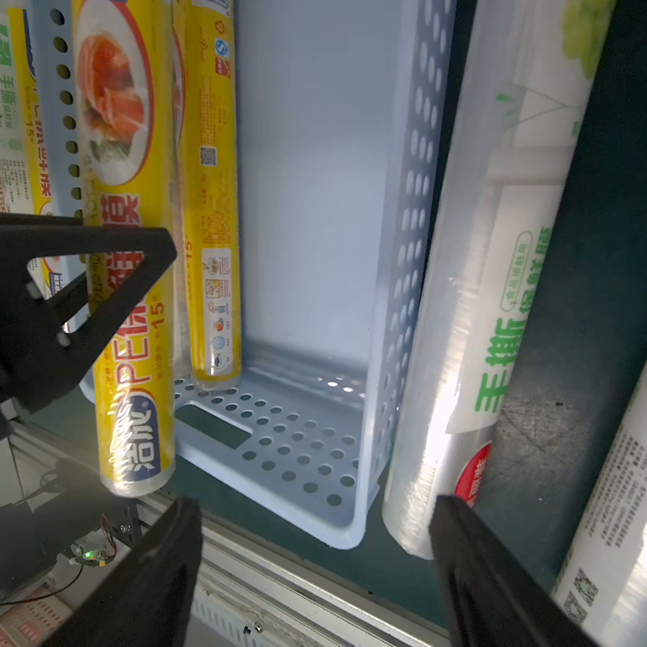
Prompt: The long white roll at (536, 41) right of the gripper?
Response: Yes

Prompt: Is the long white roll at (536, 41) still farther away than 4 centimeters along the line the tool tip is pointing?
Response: Yes

